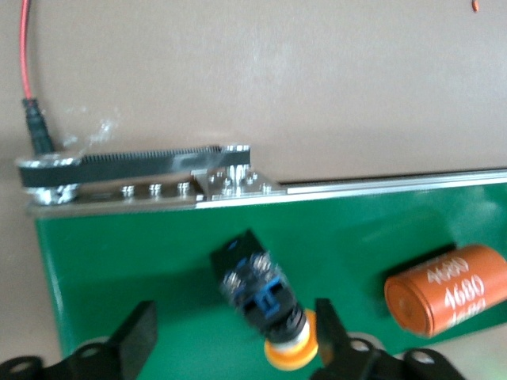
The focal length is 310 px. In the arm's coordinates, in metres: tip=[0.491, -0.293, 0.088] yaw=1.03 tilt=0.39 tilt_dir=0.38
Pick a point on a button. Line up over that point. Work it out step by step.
Button: pixel (265, 297)
Going straight down, the gripper lands at: (232, 300)
Error right in the image ≈ 0.017 m
Error up in the image ≈ 0.002 m
Image right, in the arm's axes = (cos(yaw), sin(yaw)) = (cos(1.03), sin(1.03)) = (0.515, 0.857)
Image up, in the arm's axes = (-sin(yaw), cos(yaw)) = (-0.857, 0.515)
Move = error right * image right + error up * image up = 0.017 * (0.515, 0.857) + 0.002 * (-0.857, 0.515) = (0.007, 0.016) m
Target = tip + move = (0.491, -0.293) + (0.007, 0.016) = (0.498, -0.277) m
Length of the move = sqrt(0.007^2 + 0.016^2) = 0.017 m
Already lined up (within 0.02 m)? 0.017 < 0.02, so yes
